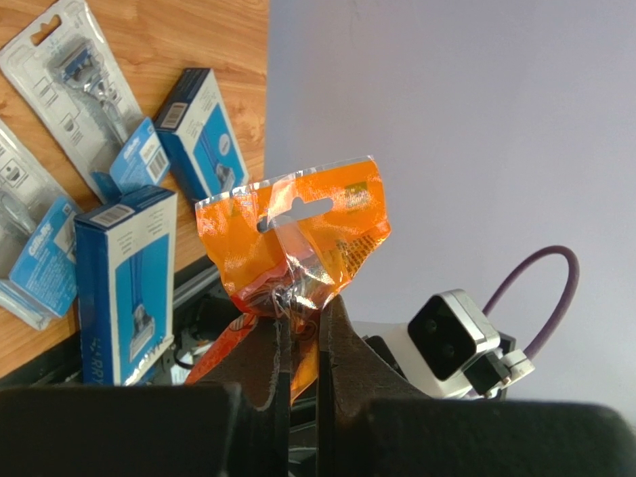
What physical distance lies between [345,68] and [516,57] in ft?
0.901

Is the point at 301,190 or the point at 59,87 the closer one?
the point at 301,190

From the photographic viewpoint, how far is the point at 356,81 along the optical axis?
0.769 m

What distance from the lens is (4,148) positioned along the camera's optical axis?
0.313 meters

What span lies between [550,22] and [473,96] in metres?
0.148

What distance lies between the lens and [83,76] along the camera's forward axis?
0.360 m

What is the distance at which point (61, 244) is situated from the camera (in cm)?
35.4

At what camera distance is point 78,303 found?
409 mm

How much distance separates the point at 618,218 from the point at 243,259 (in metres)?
0.801

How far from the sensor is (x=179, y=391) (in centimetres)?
3.3

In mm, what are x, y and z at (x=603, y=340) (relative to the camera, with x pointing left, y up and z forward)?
(-510, -183, 788)

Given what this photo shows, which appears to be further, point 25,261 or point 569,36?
point 569,36

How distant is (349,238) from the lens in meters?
0.122

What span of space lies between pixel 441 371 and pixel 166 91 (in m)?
0.417

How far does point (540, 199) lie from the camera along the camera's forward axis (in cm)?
75.1

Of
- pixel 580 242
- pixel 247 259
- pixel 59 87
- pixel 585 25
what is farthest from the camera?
pixel 580 242

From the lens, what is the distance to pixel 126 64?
427mm

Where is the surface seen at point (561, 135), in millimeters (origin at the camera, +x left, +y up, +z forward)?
(-393, 166, 715)

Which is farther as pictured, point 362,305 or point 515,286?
point 362,305

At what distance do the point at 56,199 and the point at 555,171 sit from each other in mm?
720

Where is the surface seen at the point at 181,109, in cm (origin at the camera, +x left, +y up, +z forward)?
(14.8, 13.9, 47.3)

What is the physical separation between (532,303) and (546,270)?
0.066m

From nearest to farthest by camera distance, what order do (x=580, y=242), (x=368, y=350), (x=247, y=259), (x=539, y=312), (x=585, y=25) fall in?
(x=368, y=350) → (x=247, y=259) → (x=585, y=25) → (x=580, y=242) → (x=539, y=312)
